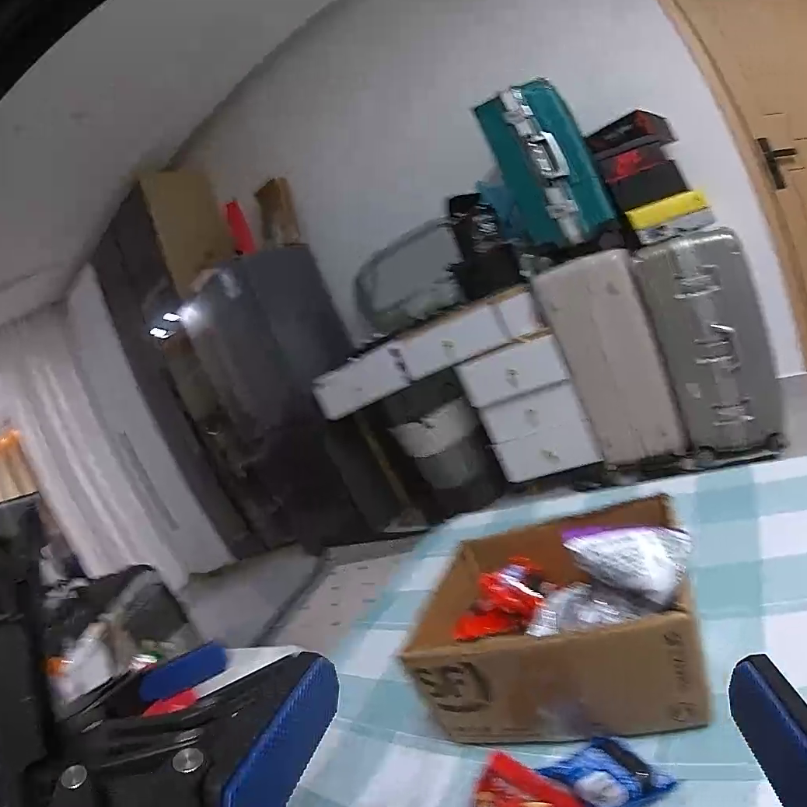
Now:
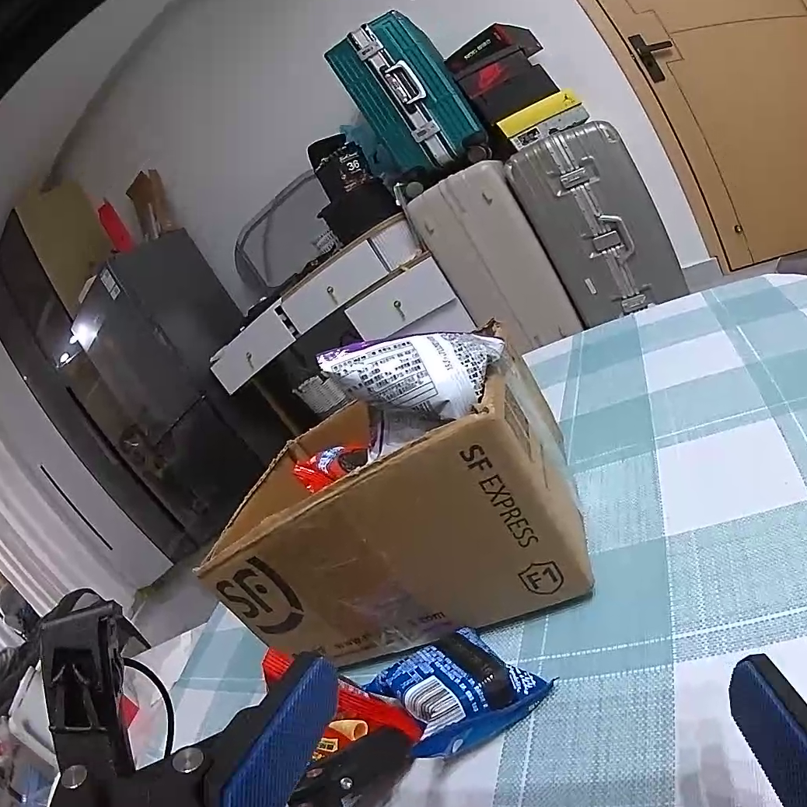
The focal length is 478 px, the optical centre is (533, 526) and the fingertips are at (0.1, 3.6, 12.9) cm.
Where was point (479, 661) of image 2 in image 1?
[633, 763]
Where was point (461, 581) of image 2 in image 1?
[625, 705]
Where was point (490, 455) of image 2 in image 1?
[683, 639]
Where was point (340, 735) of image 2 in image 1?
out of view
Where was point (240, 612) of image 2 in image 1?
[426, 691]
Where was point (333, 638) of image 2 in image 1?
[504, 724]
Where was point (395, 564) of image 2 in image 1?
[585, 690]
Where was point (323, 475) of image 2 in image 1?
[512, 594]
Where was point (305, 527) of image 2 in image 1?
[526, 654]
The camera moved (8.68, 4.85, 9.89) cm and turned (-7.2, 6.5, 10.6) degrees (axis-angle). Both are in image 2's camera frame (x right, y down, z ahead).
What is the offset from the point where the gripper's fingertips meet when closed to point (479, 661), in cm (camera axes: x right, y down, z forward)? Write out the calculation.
Same point in image 1: (633, 763)
Lens distortion: too large to triangulate
Depth ≈ 22.4 cm
Right of the camera ≈ -2.6 cm
Down from the camera ≈ 6.5 cm
From the fingertips = (right, down, depth) − fingertips = (-2.6, 6.5, 22.4) − (0.1, 3.6, 12.9) = (-2.7, 2.9, 9.5) cm
Is that point where the fingertips would close? no
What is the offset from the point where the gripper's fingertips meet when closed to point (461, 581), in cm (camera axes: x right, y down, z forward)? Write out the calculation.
Same point in image 1: (625, 705)
Lens distortion: too large to triangulate
Depth ≈ 24.4 cm
Right of the camera = (x − centre x) × depth / focal length = (461 − 533) × 24.4 / 478 = -3.7 cm
Down from the camera = (y − centre y) × depth / focal length = (581 − 526) × 24.4 / 478 = 2.8 cm
From the fingertips = (right, down, depth) − fingertips = (-3.7, 2.8, 24.4) − (0.1, 3.6, 12.9) = (-3.8, -0.8, 11.5) cm
Is that point where the fingertips would close? no
